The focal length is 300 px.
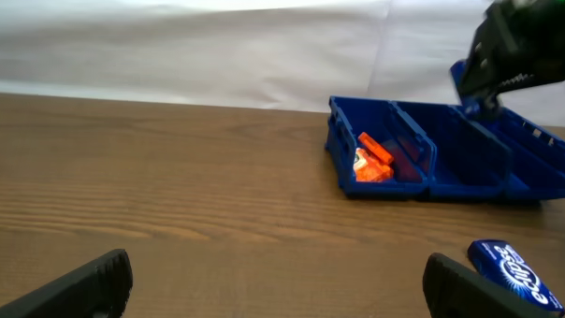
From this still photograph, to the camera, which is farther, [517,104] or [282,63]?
[517,104]

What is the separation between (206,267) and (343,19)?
0.451m

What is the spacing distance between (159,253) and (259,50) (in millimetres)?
392

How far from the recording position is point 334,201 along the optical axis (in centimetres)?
39.1

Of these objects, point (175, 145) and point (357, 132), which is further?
point (357, 132)

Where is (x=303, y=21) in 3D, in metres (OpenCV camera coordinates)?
(0.036, -0.236, 0.521)

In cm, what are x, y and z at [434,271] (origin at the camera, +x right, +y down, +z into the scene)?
(4.3, 3.2, 8.8)

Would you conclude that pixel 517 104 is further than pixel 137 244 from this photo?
Yes

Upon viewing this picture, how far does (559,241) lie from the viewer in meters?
0.370

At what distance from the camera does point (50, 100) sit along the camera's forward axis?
556 millimetres

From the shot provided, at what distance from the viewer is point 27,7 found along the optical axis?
49.6 cm

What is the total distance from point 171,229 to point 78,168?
0.590ft

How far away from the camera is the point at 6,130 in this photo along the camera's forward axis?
1.489ft

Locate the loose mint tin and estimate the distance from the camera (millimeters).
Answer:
(510, 269), 287 millimeters

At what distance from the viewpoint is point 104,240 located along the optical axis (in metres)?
0.298

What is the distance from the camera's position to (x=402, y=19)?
52.4 centimetres

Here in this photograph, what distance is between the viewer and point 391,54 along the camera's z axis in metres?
0.557

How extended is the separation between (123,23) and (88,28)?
0.214 ft
